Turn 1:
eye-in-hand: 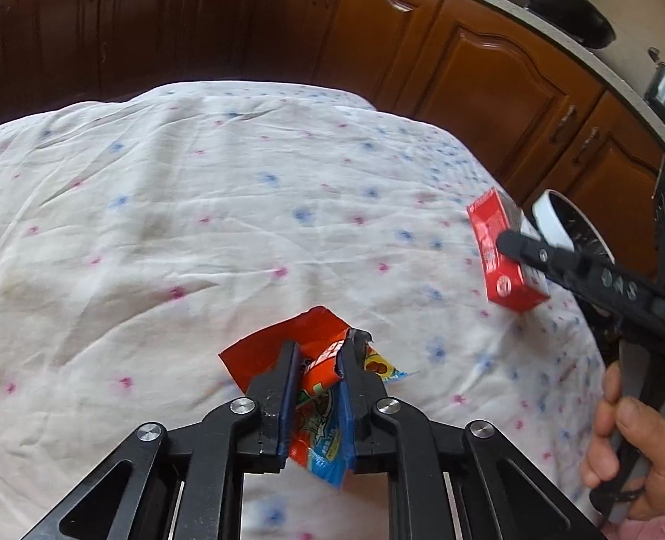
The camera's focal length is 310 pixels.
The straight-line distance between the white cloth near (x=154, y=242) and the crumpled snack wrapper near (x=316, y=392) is 12.5 cm.
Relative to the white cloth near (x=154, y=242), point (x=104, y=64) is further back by 61.0 cm.
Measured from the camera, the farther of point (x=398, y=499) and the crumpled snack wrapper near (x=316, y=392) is the crumpled snack wrapper near (x=316, y=392).
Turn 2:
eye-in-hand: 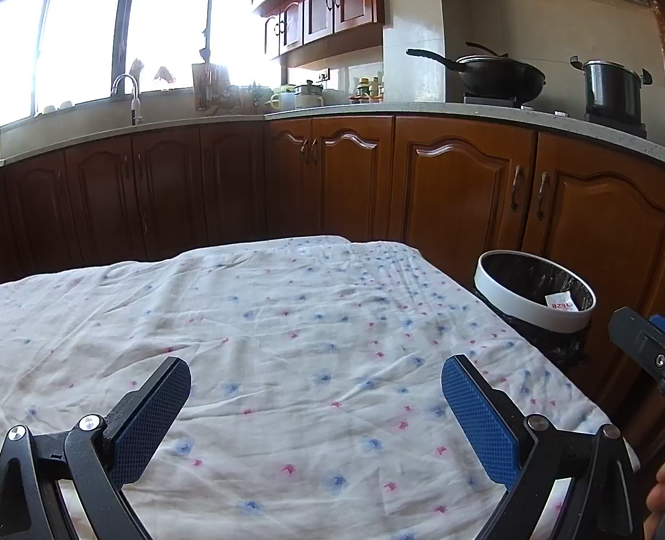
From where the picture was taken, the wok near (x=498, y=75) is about 70.5 cm away.
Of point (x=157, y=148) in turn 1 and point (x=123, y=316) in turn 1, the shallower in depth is point (x=123, y=316) in turn 1.
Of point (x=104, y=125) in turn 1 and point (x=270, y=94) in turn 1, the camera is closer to point (x=104, y=125) in turn 1.
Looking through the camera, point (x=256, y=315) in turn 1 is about 15.3 cm away.
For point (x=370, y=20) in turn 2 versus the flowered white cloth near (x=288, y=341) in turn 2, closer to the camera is the flowered white cloth near (x=288, y=341) in turn 2.
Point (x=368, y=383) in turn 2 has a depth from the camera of 24.5 cm.
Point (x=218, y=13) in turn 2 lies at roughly 158.4 cm from the camera.
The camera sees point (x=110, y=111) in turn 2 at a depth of 135.6 cm.
